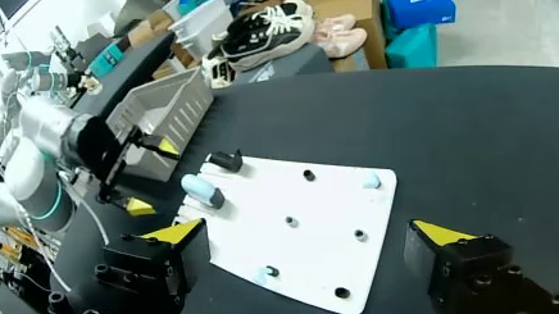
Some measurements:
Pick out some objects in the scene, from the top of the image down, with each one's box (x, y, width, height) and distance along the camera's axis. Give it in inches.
- black sneaker: [222, 6, 92, 66]; 30.5 in
- pink shoe: [318, 14, 38, 18]; 38.3 in
- teal box: [386, 24, 52, 44]; 44.7 in
- pink shoe: [313, 28, 54, 31]; 34.5 in
- gray plastic crate: [106, 68, 107, 113]; 17.8 in

